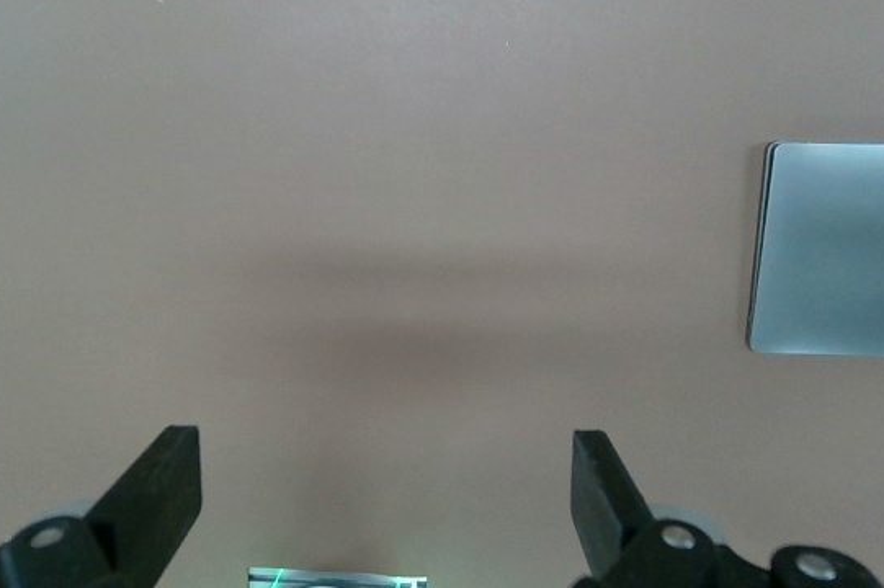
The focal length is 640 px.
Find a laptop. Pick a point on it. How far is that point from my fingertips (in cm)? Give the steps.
Where the fingertips would meet: at (388, 442), depth ≈ 16.4 cm
Laptop: at (850, 281), depth ≈ 61.0 cm
Ahead = object depth − fingertip depth = 61.0 − 16.4 = 44.6 cm
Right of the fingertips ≈ 42.1 cm
Down from the fingertips ≈ 1.4 cm
Total distance = √(ahead² + right² + down²) = √(44.6² + 42.1² + 1.4²) = 61.3 cm
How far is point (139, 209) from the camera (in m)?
0.624
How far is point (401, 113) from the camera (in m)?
0.601
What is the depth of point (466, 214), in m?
0.615
